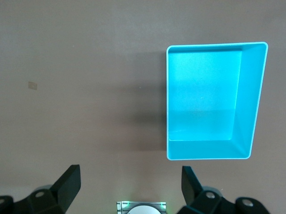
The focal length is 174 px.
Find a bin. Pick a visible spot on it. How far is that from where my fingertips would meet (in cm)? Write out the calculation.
Where the fingertips would meet: pixel (132, 170), depth ≈ 16.4 cm
Bin: pixel (209, 101), depth ≈ 55.3 cm
Ahead = object depth − fingertip depth = 55.3 − 16.4 = 38.9 cm
Right of the fingertips ≈ 22.1 cm
Down from the fingertips ≈ -8.1 cm
Straight-line distance = √(ahead² + right² + down²) = √(38.9² + 22.1² + (-8.1)²) = 45.5 cm
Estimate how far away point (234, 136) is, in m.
0.569
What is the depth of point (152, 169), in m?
0.637
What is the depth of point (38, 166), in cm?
65.4
